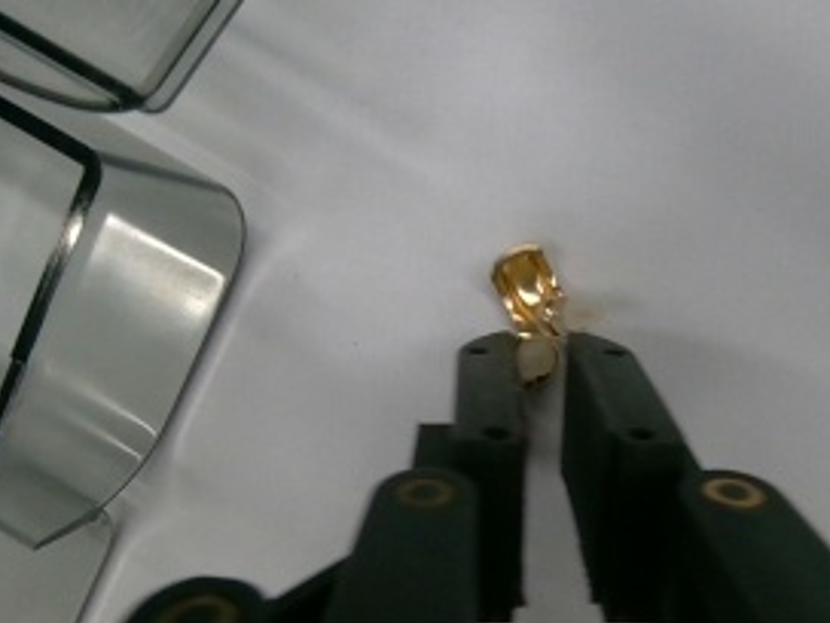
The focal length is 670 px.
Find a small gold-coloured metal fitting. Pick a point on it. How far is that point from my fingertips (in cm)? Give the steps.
Where the fingertips would meet: at (536, 404), depth ≈ 11.2 cm
Small gold-coloured metal fitting: at (523, 276), depth ≈ 10.8 cm
Forward = object depth - fingertip depth = 10.8 - 11.2 = -0.4 cm
Right of the fingertips ≈ -0.2 cm
Down from the fingertips ≈ -2.1 cm
Distance = √(forward² + right² + down²) = √((-0.4)² + (-0.2)² + (-2.1)²) = 2.1 cm
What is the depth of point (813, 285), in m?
0.104
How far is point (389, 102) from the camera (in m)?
0.107
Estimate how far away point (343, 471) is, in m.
0.119
